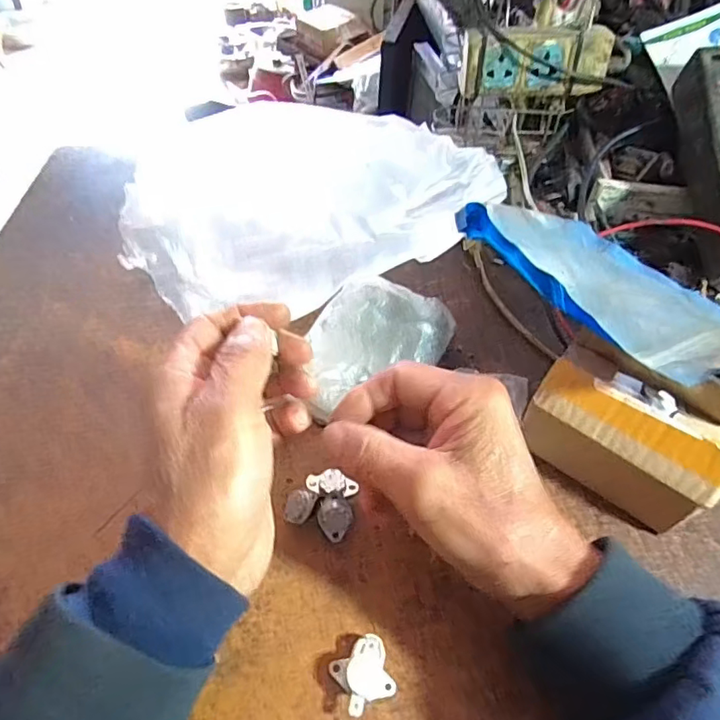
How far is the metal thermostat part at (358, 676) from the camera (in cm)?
26.0
